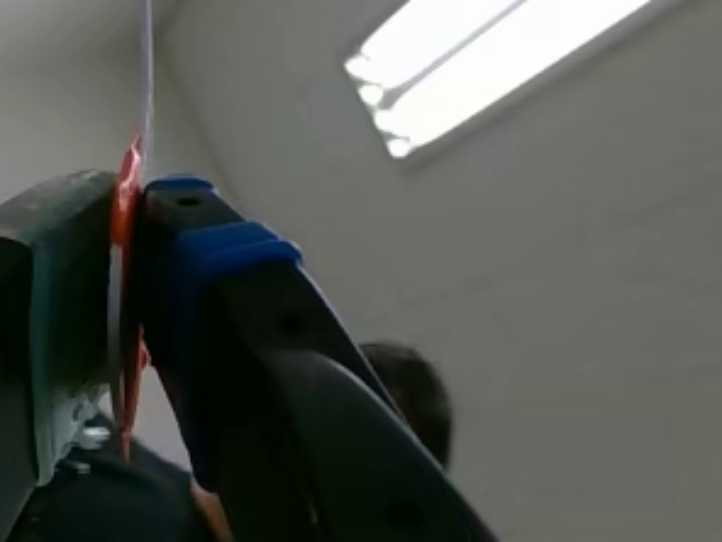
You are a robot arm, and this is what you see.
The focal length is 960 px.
The z-distance from the camera to the spot at pixel (428, 133) is 1.98 meters.
The range from the camera to the spot at pixel (691, 369) is 1.75 meters.
As far as I can tell, the spot at pixel (296, 76) is 2.24 meters from the camera.
The range from the camera to the spot at pixel (6, 169) is 2.44 meters.
In this photo, of the spot at pixel (286, 538) and the spot at pixel (486, 181), the one closer to the camera is the spot at pixel (286, 538).
